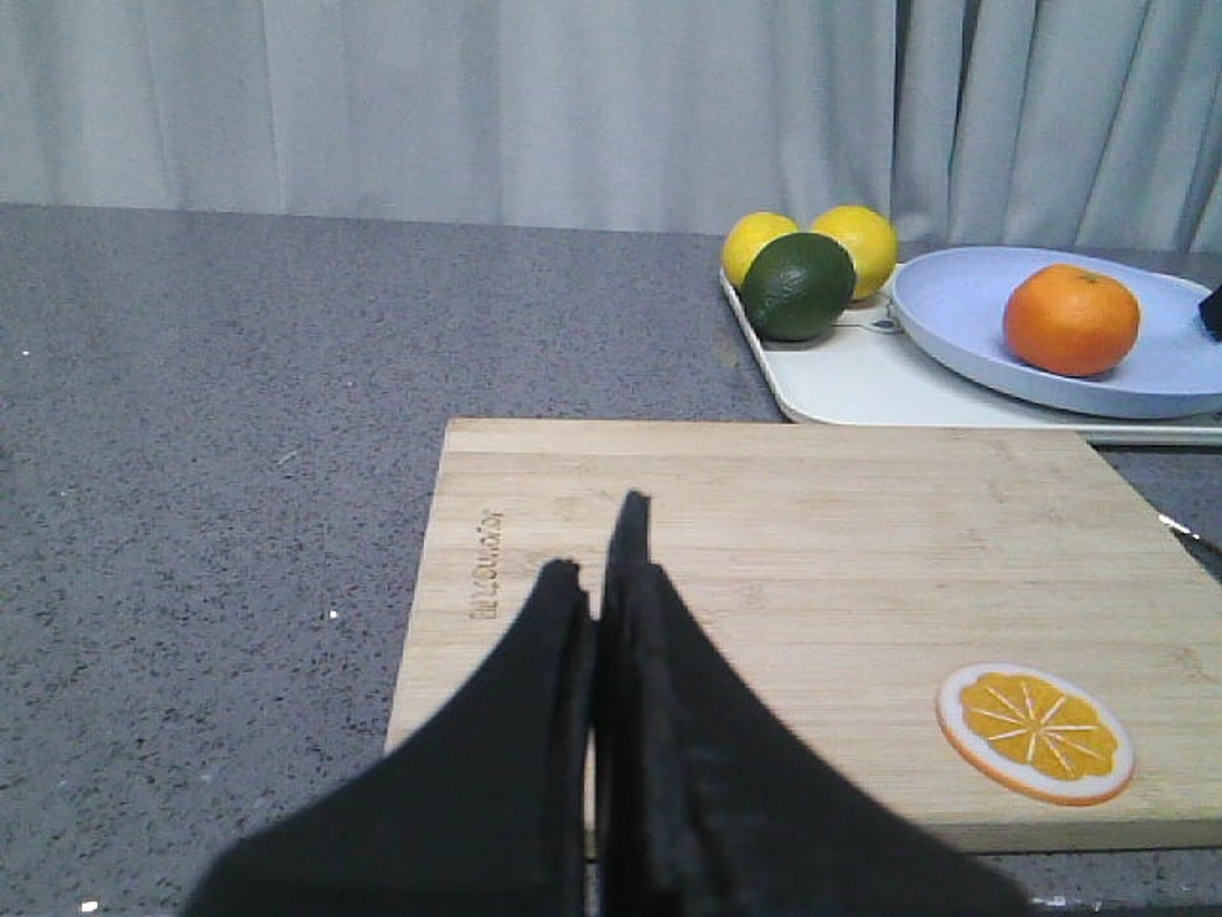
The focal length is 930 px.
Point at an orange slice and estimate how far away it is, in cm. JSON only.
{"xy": [1024, 726], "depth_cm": 30.6}
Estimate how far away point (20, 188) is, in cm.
79.0
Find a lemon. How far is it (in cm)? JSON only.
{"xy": [760, 228], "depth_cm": 66.8}
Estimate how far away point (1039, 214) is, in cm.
84.3
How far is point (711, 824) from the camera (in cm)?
6.5
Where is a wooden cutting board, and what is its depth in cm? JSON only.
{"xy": [854, 562], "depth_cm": 38.4}
